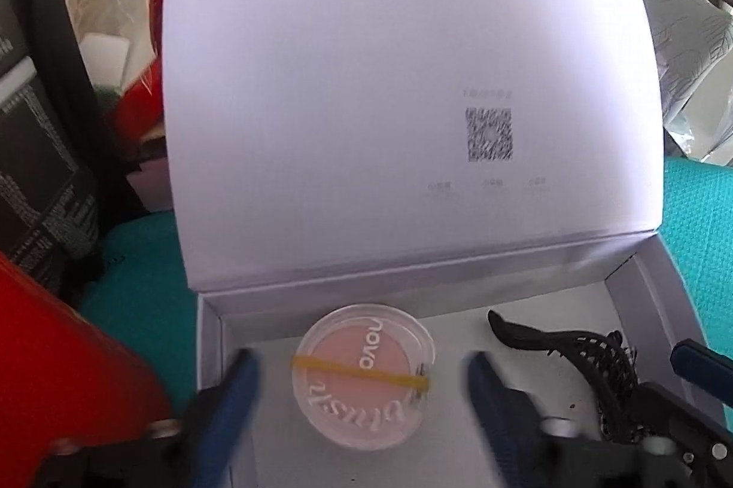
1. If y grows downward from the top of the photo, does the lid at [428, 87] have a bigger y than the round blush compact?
no
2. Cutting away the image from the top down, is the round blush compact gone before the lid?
no
